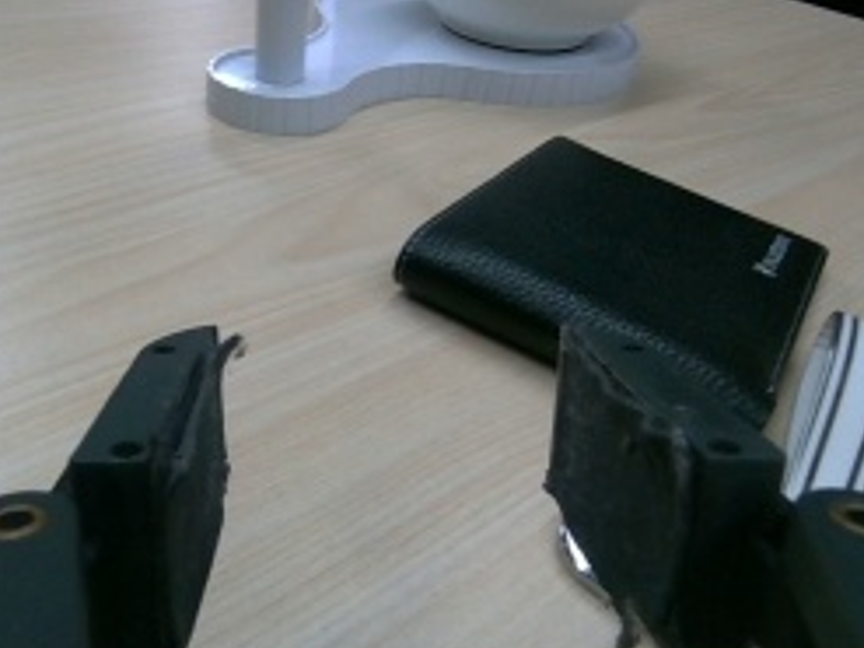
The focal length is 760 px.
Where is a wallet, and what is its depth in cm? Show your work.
Location: (578, 243)
Opposite edges: (453, 207), (789, 346)
Size in pixels = √((789 - 453)² + (346 - 207)²) = 364 px
Real size ≈ 9.5 cm
Depth = focal length × real size / size in pixels = 760 × 9.5 / 364 = 19.8 cm
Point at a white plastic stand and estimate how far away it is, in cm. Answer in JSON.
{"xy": [383, 54], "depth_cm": 33.6}
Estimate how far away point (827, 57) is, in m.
0.442
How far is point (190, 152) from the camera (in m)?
0.277
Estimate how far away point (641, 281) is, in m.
0.205
